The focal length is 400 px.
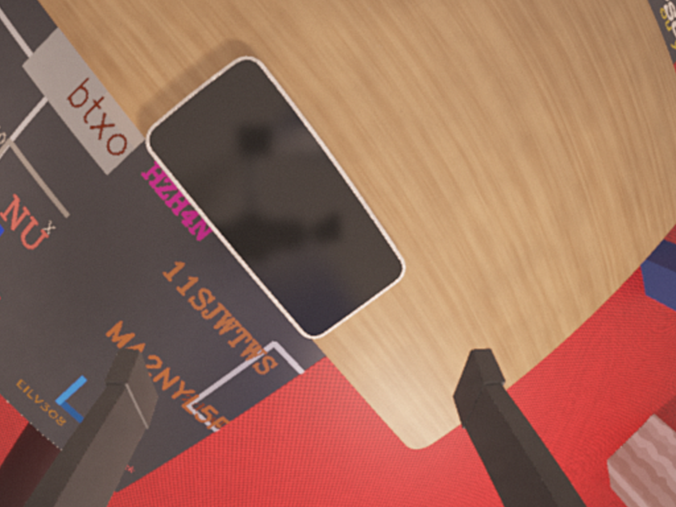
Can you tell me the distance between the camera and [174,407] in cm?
24.2

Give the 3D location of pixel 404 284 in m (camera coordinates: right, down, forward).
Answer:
(0.042, 0.019, 0.250)

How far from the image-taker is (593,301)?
29.3 cm

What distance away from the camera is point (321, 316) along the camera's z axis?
23.5 cm

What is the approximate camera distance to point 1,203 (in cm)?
18.2

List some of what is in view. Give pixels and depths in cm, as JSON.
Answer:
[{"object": "phone", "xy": [276, 197], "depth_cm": 21.1}]

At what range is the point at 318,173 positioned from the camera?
0.21 meters

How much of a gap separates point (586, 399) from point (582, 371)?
0.17 metres

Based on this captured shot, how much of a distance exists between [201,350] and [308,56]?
0.19 metres

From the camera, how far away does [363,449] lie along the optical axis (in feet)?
3.51

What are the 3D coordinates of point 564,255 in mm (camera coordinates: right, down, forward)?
(174, -1, 272)

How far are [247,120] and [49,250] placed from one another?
0.14 m

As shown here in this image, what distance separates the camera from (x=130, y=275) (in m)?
0.21

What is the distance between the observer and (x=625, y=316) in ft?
3.83

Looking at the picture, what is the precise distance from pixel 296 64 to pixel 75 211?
0.15m
